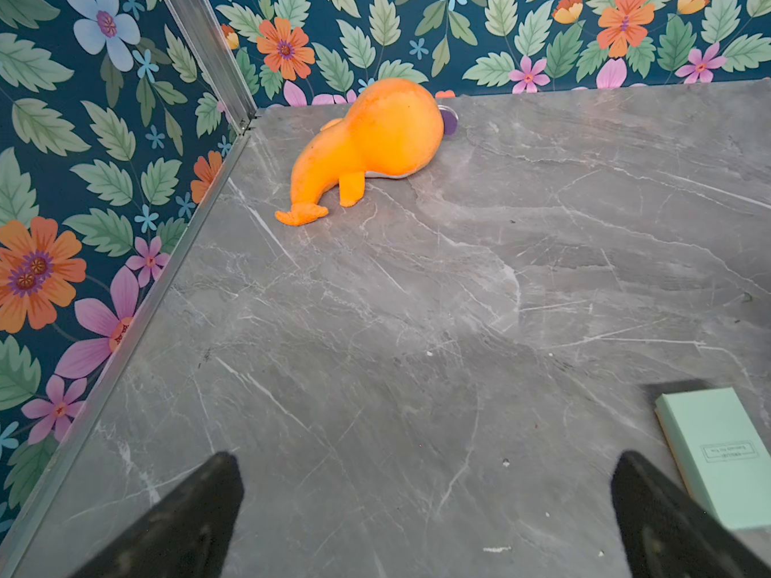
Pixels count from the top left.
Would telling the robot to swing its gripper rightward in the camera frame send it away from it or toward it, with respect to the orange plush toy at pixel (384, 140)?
away from it
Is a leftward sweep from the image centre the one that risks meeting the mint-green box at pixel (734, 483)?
no
